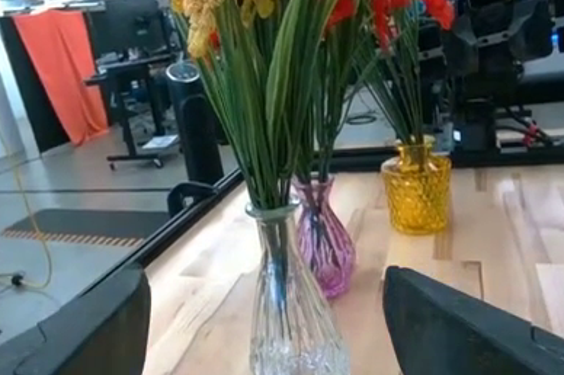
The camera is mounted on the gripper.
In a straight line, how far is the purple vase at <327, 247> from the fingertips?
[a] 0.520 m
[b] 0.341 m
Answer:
b
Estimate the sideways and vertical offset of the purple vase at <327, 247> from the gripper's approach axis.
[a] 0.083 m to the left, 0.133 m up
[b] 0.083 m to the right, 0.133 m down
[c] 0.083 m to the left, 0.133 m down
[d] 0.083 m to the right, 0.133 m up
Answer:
b
